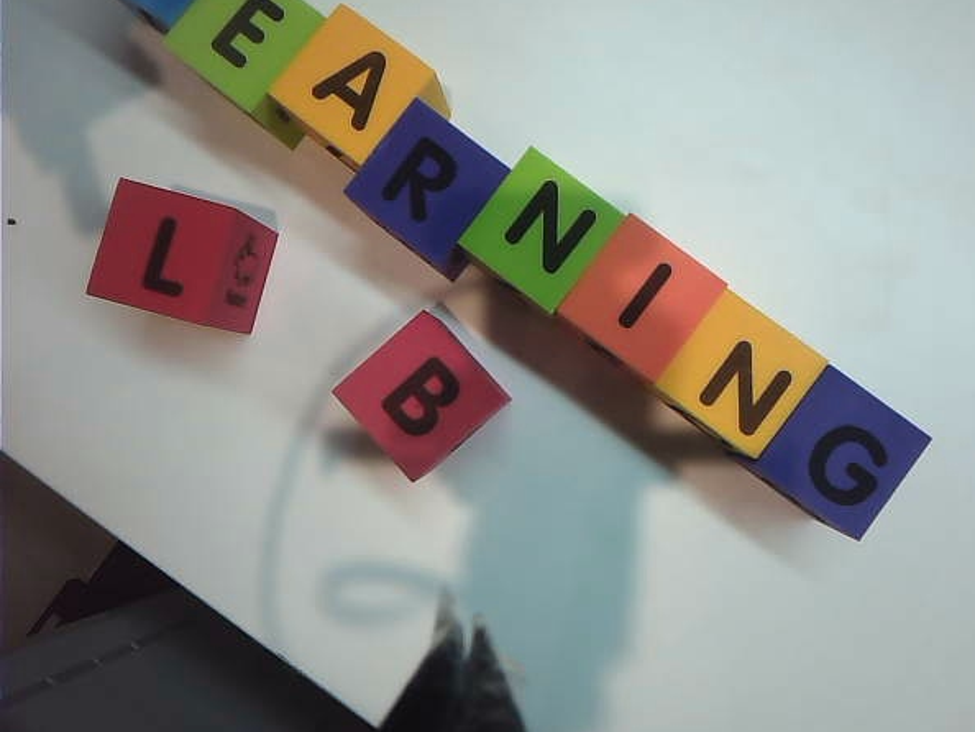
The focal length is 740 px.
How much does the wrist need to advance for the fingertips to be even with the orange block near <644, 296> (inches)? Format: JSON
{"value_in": 8.3}
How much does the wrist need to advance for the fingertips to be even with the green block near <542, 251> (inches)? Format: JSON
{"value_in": 8.6}
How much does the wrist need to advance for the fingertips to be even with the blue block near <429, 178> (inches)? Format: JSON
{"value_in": 9.3}
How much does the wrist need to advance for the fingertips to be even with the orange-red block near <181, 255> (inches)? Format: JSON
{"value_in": 8.6}
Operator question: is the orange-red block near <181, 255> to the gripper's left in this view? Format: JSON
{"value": true}
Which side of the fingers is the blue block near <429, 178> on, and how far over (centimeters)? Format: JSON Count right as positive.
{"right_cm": -3.9}
